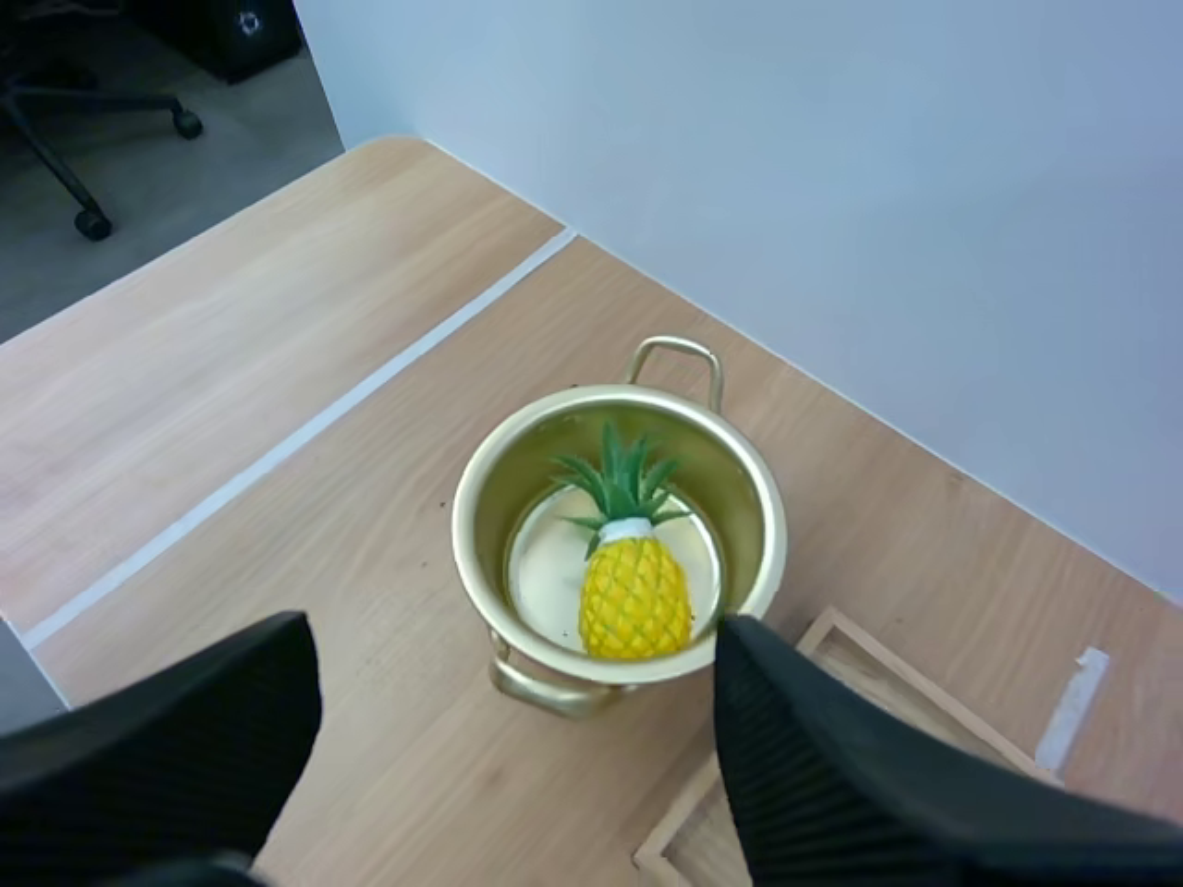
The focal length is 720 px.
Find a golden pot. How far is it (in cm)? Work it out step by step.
Location: (725, 481)
Endpoints: (472, 598), (763, 462)
Span in pixels = sqrt((763 - 472)^2 + (598 - 462)^2) = 321 px
Actual span ≈ 16.2 cm
Depth = focal length * actual span / span in pixels = 720 * 16.2 / 321 = 36.3 cm
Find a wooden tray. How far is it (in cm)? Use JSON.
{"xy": [692, 849], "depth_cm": 33.1}
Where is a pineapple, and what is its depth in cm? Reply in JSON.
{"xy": [634, 599], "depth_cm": 33.6}
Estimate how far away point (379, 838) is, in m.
0.338
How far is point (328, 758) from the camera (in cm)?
35.7
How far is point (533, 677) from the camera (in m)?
0.292
